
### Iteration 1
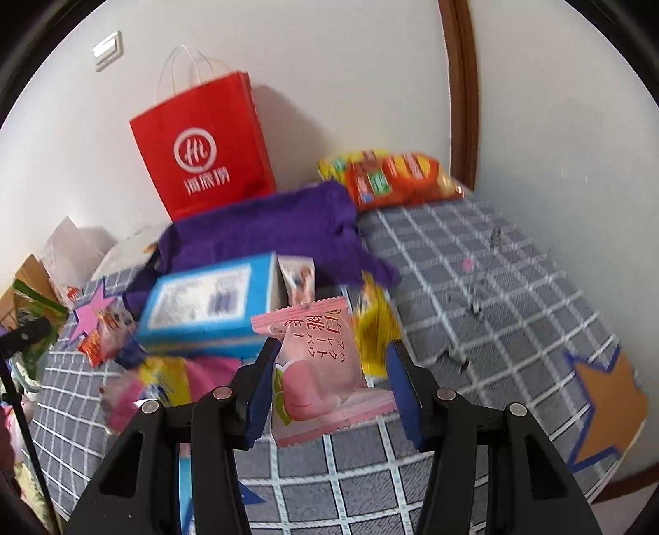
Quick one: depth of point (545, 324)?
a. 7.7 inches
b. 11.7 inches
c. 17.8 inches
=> a
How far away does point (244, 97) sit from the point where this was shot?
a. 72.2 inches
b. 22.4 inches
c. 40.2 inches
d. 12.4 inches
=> d
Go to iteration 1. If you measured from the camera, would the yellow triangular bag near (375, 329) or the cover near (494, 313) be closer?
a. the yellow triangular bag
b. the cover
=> a
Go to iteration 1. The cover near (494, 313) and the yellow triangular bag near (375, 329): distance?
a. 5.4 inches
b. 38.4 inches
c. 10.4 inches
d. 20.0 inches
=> a

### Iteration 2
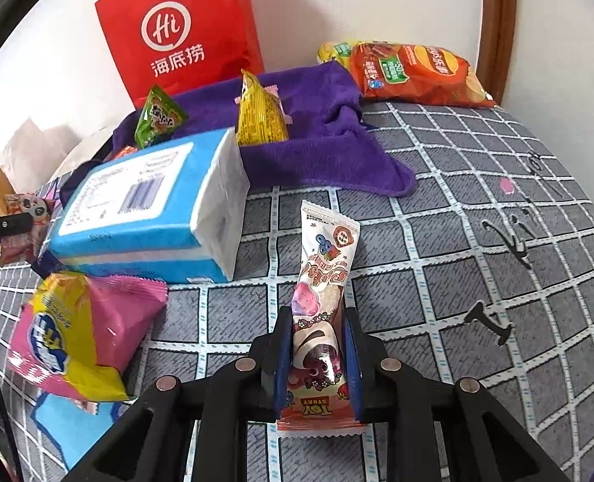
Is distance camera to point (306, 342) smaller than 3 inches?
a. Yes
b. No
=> b
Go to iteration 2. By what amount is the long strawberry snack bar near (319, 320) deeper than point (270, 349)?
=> 0.9 inches
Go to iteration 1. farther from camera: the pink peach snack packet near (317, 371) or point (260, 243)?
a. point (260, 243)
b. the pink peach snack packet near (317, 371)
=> a

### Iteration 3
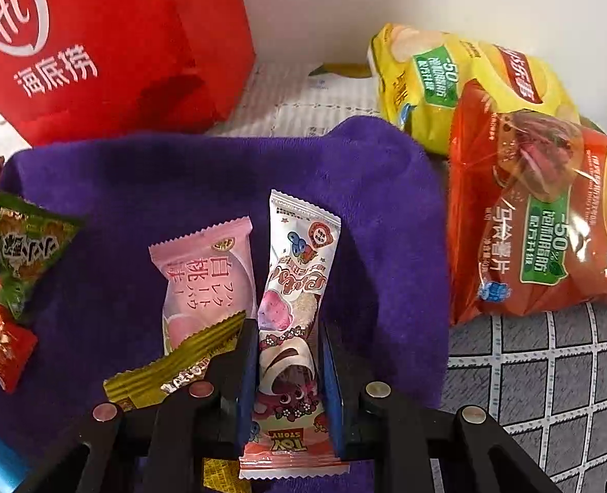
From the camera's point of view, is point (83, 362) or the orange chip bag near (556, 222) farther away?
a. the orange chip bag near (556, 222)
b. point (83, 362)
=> b
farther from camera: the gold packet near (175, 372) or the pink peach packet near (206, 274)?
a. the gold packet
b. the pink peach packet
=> b
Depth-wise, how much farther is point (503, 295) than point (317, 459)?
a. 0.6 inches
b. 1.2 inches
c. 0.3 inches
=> b

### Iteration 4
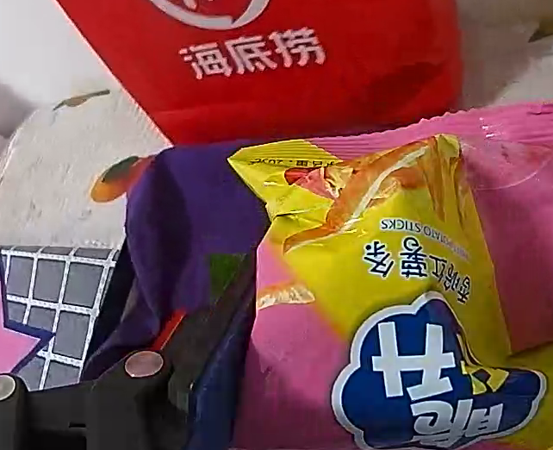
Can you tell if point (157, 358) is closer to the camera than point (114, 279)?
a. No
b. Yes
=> b
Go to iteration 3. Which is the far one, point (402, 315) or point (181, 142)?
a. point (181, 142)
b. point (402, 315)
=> a
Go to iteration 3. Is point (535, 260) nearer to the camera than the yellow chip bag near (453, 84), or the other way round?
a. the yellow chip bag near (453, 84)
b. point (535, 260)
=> b

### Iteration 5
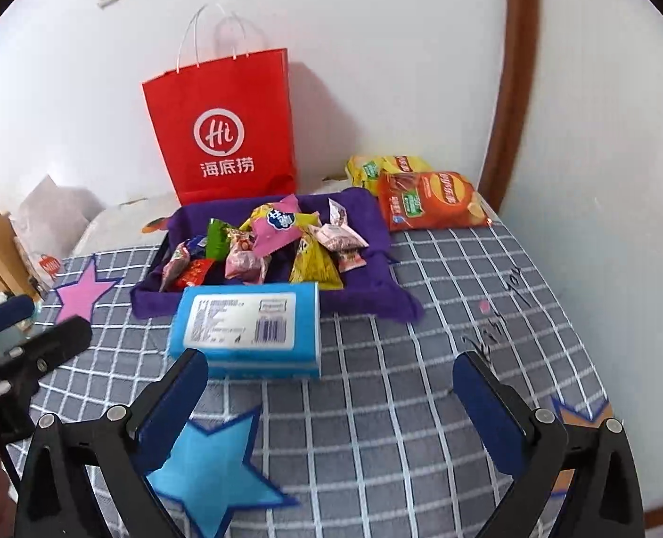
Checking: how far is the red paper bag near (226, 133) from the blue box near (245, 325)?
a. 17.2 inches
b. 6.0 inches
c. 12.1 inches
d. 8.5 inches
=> c
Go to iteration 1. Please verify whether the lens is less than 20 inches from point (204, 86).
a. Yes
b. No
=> a
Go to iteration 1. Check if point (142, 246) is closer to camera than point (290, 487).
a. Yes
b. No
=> b

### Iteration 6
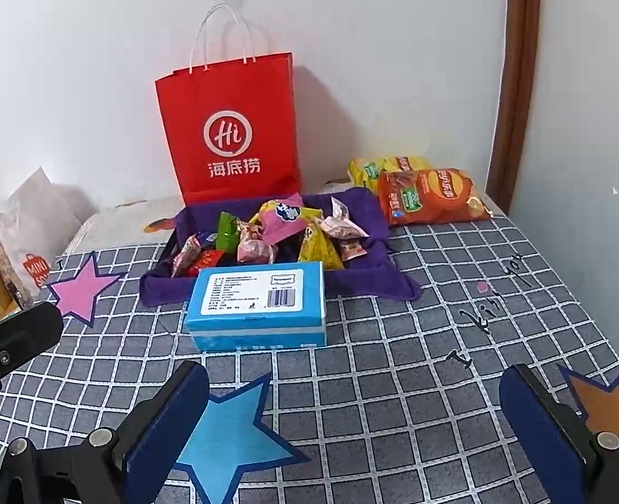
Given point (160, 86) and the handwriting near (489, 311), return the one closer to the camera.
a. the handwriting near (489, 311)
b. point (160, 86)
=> a
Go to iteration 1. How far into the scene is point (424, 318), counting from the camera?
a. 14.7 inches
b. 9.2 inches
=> b
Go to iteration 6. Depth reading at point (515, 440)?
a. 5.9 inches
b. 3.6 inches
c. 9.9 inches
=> c
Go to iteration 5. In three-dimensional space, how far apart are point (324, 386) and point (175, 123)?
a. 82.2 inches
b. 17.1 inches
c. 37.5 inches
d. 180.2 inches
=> b
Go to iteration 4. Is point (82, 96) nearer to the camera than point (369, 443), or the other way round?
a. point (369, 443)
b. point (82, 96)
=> a
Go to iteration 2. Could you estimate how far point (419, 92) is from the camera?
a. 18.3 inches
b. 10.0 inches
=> b
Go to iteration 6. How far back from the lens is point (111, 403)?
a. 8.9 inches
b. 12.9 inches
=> b
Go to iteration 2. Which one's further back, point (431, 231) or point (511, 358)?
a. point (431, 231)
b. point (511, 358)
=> a
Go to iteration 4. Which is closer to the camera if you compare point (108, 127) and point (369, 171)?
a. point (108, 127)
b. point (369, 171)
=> b
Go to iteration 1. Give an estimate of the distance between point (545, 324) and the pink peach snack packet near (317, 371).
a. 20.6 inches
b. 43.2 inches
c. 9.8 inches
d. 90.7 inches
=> c
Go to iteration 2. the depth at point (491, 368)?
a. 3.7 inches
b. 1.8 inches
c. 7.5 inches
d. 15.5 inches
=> a
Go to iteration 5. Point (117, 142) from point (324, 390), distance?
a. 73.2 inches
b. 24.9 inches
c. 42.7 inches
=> b
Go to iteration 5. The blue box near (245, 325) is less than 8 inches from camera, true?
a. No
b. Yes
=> a
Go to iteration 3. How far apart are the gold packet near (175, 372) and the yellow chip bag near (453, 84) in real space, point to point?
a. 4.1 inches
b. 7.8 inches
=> b
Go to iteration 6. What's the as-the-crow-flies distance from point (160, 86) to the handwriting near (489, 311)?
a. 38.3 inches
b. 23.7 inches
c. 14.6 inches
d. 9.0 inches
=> b
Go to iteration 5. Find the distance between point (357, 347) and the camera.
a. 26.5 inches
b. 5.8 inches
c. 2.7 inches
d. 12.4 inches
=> d
